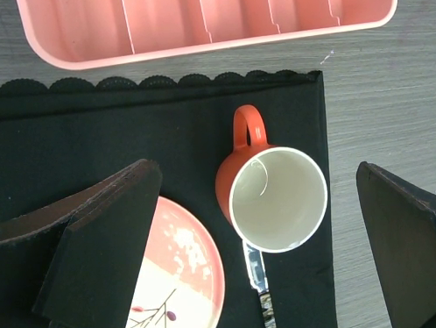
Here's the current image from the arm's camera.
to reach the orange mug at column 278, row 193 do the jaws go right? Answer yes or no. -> yes
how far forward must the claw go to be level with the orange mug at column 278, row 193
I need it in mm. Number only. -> 83
